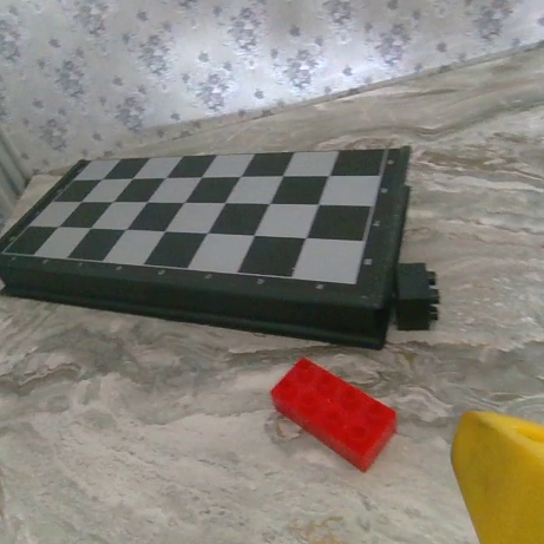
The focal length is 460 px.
> Would the claim that the small red block at (322, 404) is smaller than the chessboard at (260, 242) be incorrect for the real objects?
no
> Which would hide a larger part of the camera image when carried close to the lens, the chessboard at (260, 242) or the small red block at (322, 404)?
the chessboard
